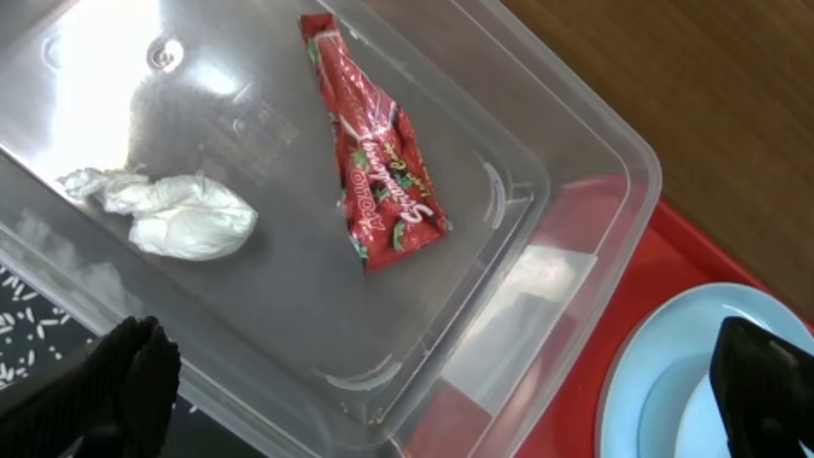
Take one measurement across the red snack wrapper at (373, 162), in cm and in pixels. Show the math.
Real size ~ 13.5 cm
Edges: (317, 15), (409, 254)
Apparent size = sqrt((409 - 317)**2 + (254 - 15)**2) = 256 px
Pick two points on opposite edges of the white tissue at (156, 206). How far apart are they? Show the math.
Real size ~ 3.1 cm
Edges: (150, 250), (160, 180)
Apparent size = sqrt((160 - 150)**2 + (250 - 180)**2) = 71 px
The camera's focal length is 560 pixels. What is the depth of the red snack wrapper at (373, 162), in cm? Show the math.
Depth = focal length * real size / apparent size = 560 * 13.5 / 256 = 29.5 cm
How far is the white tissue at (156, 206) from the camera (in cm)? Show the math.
Depth = focal length * real size / apparent size = 560 * 3.1 / 71 = 24.5 cm
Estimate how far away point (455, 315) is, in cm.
31.0
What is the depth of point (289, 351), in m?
0.279
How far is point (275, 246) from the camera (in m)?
0.285
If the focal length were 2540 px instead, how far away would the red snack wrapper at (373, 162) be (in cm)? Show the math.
Depth = focal length * real size / apparent size = 2540 * 13.5 / 256 = 133.9 cm
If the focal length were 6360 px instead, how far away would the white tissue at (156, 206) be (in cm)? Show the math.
Depth = focal length * real size / apparent size = 6360 * 3.1 / 71 = 277.7 cm
